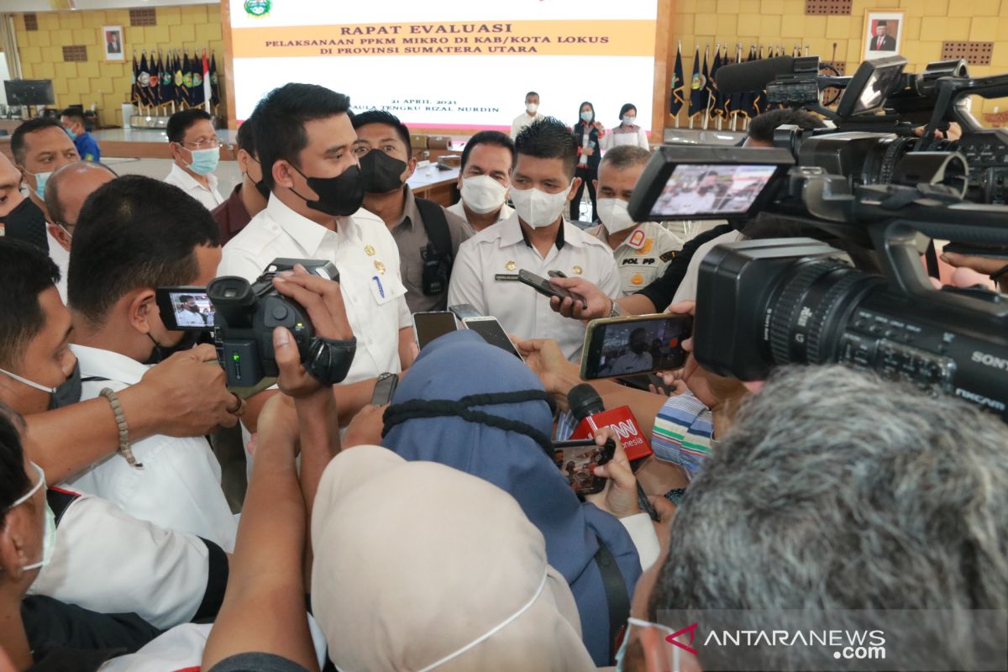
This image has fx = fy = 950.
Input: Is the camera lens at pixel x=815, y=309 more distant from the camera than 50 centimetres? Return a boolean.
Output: True
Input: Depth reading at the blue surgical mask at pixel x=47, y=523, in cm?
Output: ~85 centimetres
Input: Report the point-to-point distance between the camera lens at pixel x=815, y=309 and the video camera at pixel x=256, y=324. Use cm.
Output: ~53 centimetres
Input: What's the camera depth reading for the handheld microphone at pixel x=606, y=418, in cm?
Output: ~112 centimetres
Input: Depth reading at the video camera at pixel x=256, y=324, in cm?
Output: ~93 centimetres
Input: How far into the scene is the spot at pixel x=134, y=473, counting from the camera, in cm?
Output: ~102 centimetres
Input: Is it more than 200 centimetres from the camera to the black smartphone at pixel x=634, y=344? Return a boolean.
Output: False
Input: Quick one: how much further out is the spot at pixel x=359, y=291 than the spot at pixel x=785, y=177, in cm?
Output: ~63 centimetres
